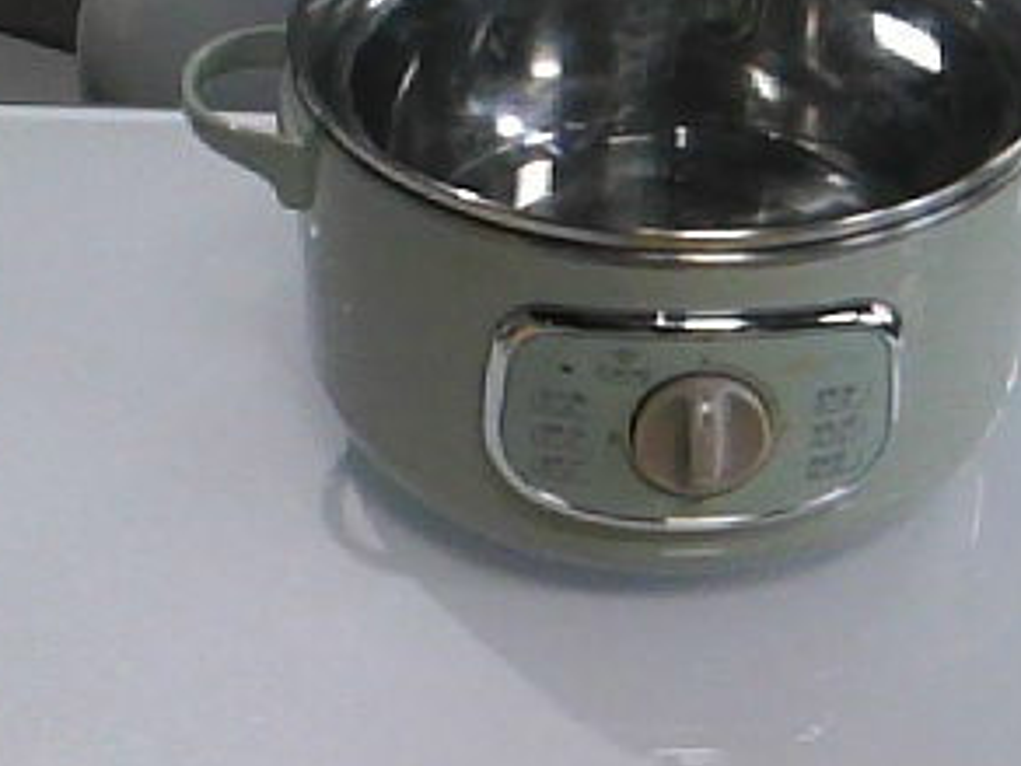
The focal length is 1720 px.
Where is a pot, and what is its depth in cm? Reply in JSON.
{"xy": [557, 292], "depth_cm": 47.1}
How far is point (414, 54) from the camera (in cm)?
54.8
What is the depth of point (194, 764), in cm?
51.6
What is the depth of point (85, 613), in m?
0.56
